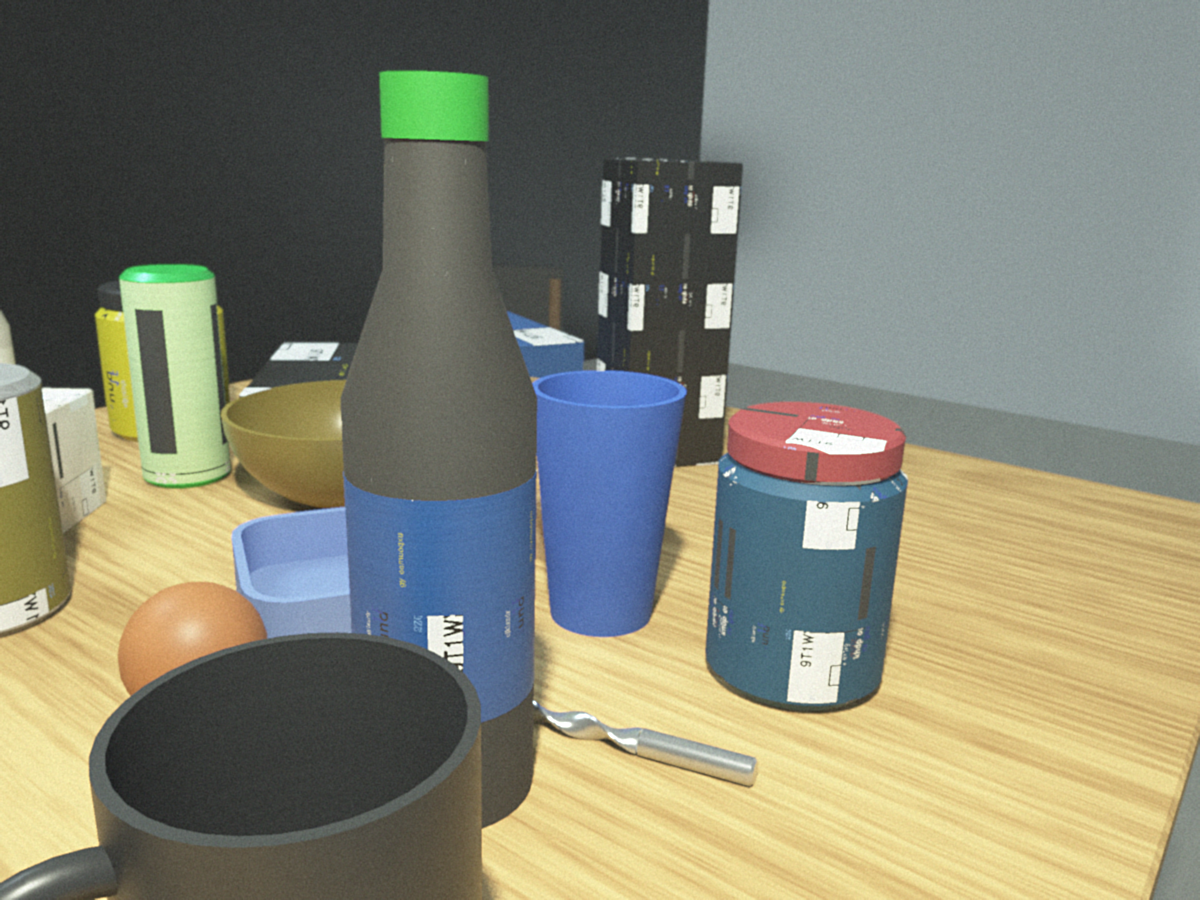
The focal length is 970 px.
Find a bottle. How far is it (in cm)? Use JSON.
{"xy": [445, 428], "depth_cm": 27.3}
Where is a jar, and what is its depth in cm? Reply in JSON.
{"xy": [805, 553], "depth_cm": 36.4}
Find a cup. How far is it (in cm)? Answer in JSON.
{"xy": [605, 493], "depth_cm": 41.6}
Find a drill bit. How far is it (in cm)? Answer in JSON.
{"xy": [656, 745], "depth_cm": 35.1}
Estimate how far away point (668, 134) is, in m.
5.464
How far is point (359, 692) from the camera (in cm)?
25.3
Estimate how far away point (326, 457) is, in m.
0.536
